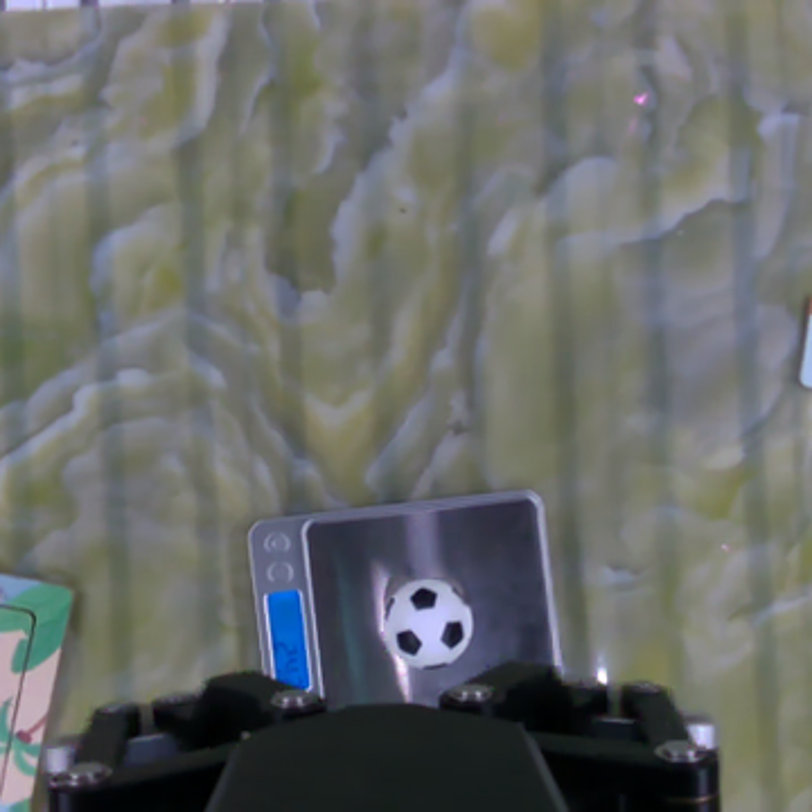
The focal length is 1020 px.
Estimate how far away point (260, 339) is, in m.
0.444
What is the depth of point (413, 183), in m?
0.442
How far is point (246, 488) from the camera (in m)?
0.445
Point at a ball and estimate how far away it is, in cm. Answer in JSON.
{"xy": [429, 612], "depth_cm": 42.6}
